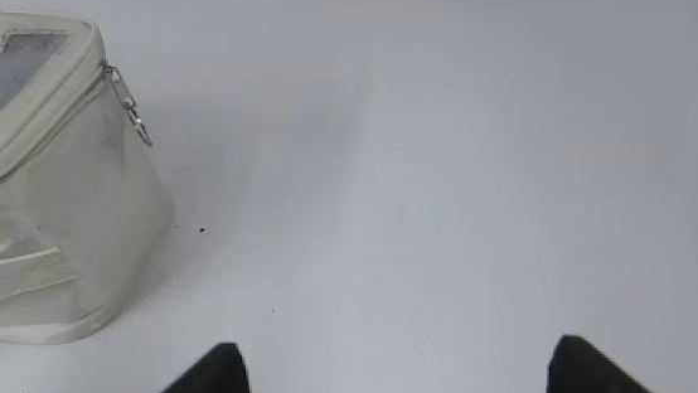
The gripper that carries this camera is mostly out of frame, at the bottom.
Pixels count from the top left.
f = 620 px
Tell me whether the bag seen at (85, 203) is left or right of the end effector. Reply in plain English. From the hand's current position, the bag seen at (85, 203) is to the left.
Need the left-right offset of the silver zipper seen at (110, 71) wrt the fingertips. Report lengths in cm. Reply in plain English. I need to move sideways to line up with the silver zipper seen at (110, 71), and the move is 15.0 cm to the left.
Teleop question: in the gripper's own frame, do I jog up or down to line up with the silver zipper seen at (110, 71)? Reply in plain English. In the gripper frame, the vertical direction toward the silver zipper seen at (110, 71) is up.
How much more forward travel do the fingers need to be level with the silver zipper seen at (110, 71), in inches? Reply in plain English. The forward offset of the silver zipper seen at (110, 71) from the gripper's fingertips along the gripper's pointing direction is 9.8 in.
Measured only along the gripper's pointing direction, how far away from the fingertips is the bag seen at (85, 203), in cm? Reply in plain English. Looking down the gripper's axis, the fingertips are behind the bag seen at (85, 203) by 22.7 cm.
